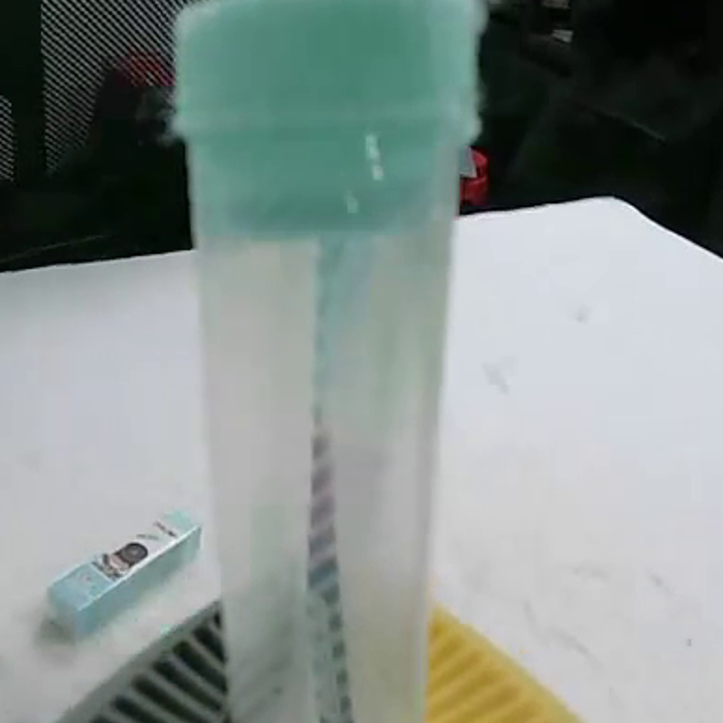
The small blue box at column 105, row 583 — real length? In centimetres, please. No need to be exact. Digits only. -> 6
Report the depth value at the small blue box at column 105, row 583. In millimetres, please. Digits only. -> 297
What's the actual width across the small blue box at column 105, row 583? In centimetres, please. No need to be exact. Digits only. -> 2
